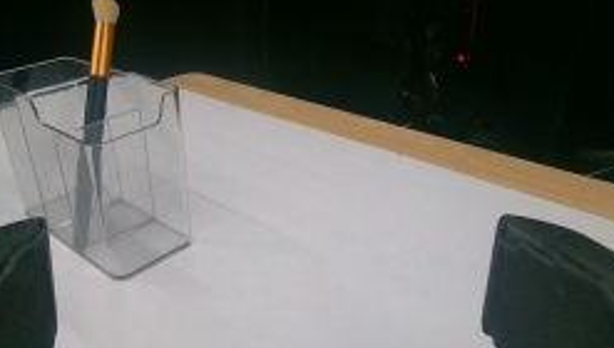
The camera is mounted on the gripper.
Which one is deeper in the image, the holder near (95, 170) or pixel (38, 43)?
pixel (38, 43)
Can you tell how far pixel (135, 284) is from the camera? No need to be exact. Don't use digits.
thirty centimetres
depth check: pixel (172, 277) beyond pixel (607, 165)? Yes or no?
no
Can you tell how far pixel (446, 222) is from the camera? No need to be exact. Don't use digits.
thirty-seven centimetres
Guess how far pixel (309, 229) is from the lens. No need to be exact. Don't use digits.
thirty-six centimetres
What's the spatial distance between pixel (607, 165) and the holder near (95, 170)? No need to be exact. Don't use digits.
two hundred three centimetres
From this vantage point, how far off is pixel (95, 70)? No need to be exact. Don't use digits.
thirty-three centimetres
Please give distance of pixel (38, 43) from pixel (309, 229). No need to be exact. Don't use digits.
ninety-three centimetres
